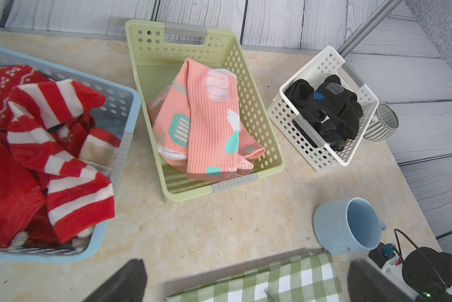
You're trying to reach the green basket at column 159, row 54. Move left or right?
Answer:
left
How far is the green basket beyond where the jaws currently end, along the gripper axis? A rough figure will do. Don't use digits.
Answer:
thirty-eight centimetres
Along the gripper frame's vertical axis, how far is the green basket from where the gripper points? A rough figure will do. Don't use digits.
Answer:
up five centimetres
